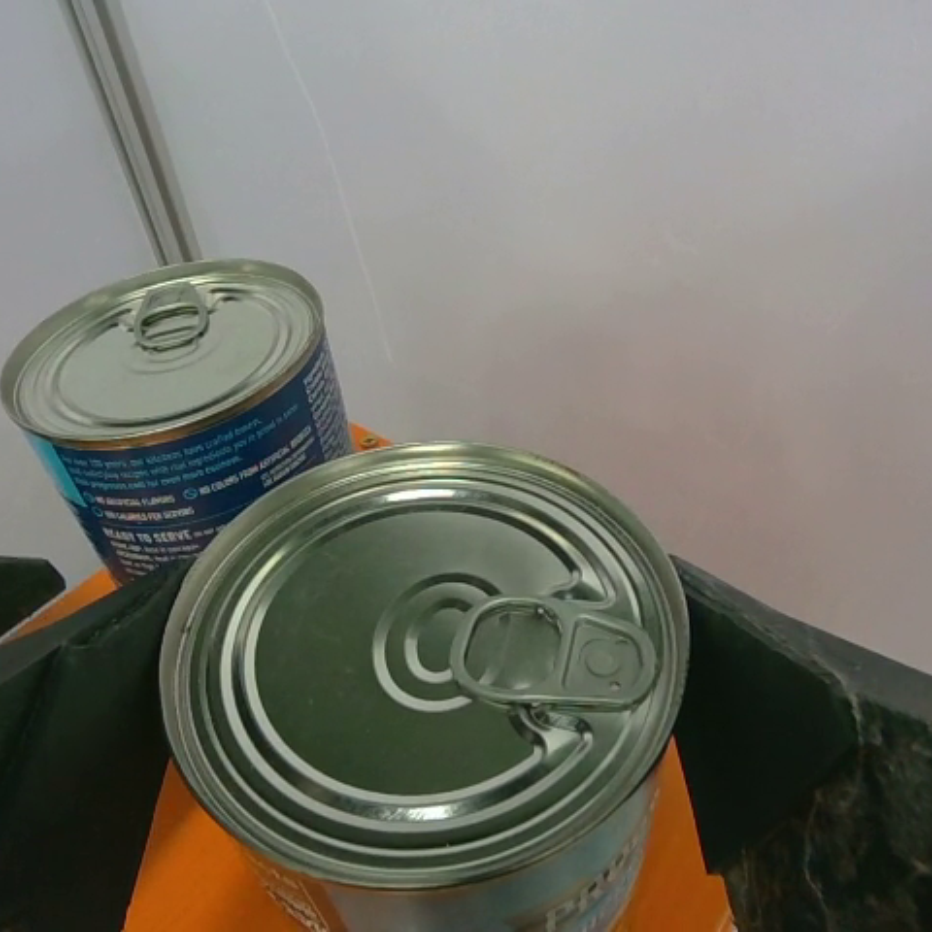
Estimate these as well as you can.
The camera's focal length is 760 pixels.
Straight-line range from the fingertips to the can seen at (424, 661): 0.031 m.
